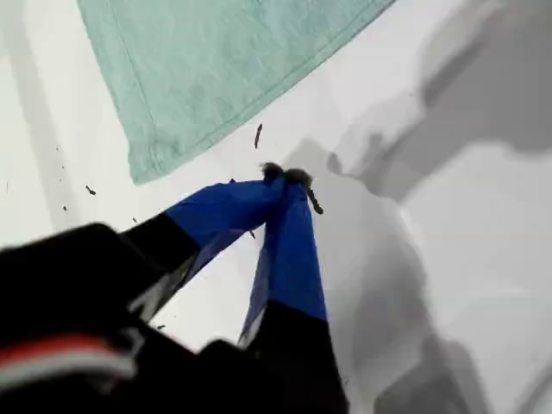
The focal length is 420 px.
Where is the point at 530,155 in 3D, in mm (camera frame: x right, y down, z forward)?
(81, -16, 135)

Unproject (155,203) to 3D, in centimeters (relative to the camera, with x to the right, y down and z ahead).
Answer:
(-6.6, -0.3, 23.7)

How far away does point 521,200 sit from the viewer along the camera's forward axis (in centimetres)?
13.8

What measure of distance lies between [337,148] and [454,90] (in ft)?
0.15

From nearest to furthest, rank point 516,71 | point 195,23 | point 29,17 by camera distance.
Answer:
point 516,71 → point 195,23 → point 29,17

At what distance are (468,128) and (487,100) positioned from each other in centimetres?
1.0

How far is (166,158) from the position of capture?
0.23 m

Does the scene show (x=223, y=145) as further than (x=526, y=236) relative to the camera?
Yes

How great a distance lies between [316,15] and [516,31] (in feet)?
0.24

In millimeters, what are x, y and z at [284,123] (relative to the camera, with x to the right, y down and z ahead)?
(5, -37, 184)

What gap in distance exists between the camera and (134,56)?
0.23m

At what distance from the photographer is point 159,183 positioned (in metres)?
0.23

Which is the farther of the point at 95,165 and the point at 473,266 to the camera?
the point at 95,165

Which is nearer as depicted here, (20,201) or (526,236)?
(526,236)

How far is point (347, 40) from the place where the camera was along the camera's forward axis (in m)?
0.16

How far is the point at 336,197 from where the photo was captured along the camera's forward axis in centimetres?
17.5

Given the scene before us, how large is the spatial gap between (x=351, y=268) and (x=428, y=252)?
0.03m

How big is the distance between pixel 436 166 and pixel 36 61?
0.27m

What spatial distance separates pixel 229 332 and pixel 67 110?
6.94 inches

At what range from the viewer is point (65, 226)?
291 millimetres

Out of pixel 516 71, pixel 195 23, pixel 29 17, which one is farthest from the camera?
pixel 29 17

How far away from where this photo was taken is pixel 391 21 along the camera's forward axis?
154mm

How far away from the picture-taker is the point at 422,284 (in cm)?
15.9
